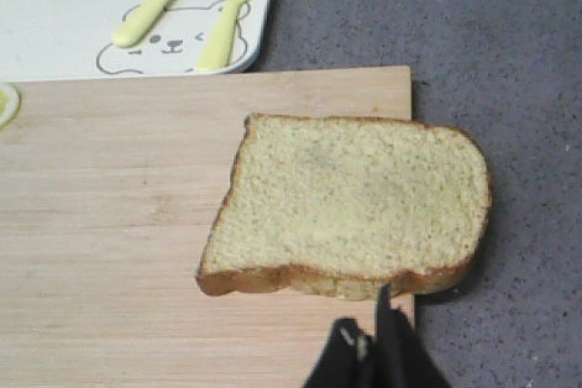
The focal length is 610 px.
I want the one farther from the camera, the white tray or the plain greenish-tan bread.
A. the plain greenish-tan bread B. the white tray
B
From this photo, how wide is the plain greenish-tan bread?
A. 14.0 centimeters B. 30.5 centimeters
A
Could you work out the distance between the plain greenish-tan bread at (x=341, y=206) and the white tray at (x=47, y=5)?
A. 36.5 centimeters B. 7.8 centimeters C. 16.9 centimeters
A
